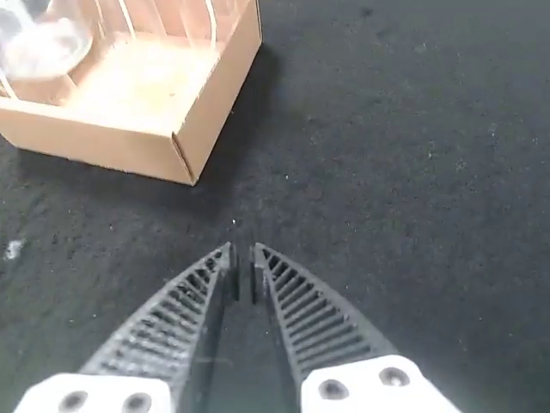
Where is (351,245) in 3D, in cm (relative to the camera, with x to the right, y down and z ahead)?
(4.8, 2.6, 22.8)

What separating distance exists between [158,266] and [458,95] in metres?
0.234

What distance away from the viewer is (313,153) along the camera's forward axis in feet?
0.870

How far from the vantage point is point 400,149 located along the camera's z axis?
259 millimetres

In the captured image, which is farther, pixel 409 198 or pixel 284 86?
pixel 284 86

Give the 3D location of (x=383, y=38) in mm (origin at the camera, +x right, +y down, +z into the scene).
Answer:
(91, -131, 315)

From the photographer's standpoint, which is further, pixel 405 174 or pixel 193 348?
pixel 405 174

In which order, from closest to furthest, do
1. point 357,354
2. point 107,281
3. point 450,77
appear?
point 357,354 → point 107,281 → point 450,77

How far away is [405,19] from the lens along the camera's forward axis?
1.058 feet

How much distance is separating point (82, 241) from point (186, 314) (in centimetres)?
18.1

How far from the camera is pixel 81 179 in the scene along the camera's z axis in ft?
0.896

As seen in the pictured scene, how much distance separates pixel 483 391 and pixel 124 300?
0.193 metres

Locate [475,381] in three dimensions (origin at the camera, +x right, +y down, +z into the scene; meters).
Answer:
(0.098, 0.086, 0.187)

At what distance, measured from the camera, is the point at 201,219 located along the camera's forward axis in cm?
24.8

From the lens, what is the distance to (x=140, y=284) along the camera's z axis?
23.1 centimetres

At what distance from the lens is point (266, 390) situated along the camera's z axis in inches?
7.63

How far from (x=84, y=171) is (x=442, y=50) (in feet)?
0.920

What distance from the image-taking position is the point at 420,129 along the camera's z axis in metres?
0.265

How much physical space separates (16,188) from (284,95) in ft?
0.665

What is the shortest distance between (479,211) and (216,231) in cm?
15.8

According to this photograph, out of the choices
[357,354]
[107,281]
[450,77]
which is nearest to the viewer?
[357,354]

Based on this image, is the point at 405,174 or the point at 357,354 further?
the point at 405,174

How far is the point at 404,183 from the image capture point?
24.5cm
